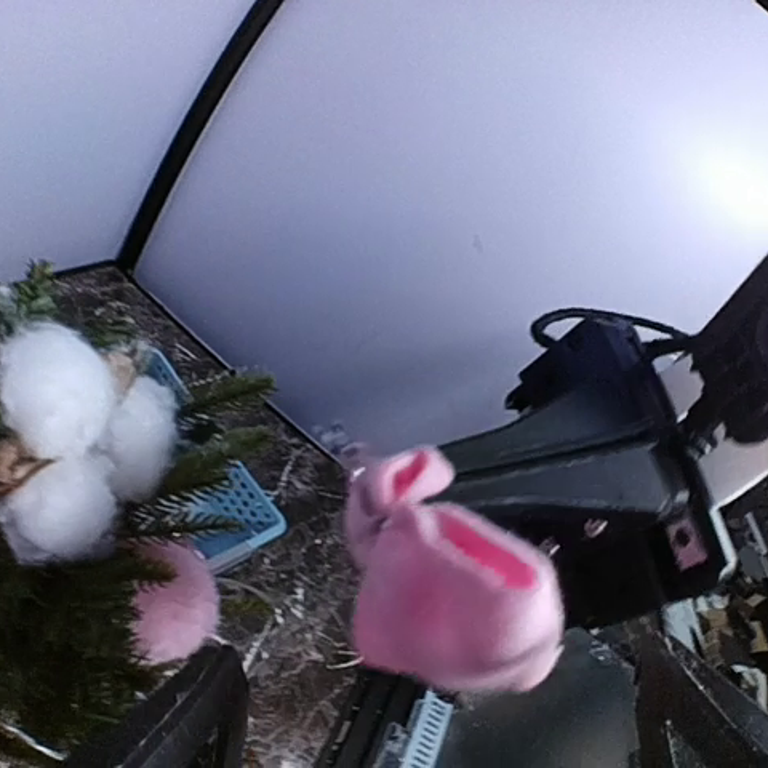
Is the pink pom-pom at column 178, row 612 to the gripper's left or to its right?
Easy: left.
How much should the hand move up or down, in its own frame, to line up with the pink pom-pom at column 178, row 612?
Move 6.6 cm down.
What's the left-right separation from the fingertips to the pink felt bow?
Something like 0.3 cm right.
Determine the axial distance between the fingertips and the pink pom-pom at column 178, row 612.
Close to 6.9 cm.
